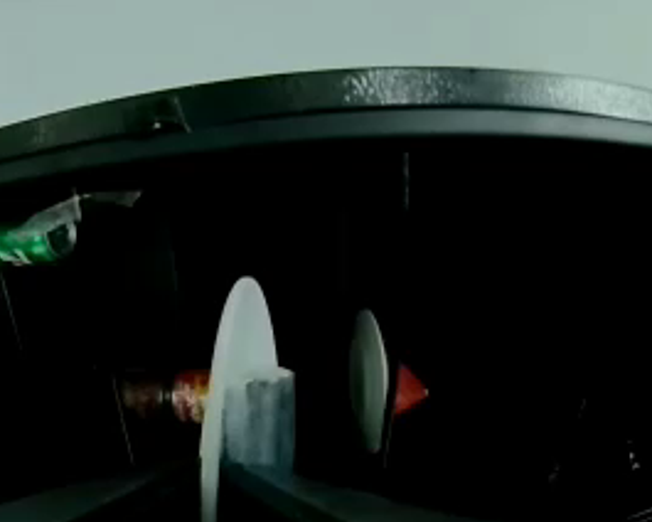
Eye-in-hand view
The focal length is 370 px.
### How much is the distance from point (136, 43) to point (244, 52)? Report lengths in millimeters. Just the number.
145

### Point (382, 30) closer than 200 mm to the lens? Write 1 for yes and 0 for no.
0

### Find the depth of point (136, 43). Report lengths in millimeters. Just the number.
408

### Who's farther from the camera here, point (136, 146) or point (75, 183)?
point (75, 183)

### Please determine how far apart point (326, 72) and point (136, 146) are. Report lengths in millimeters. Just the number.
94

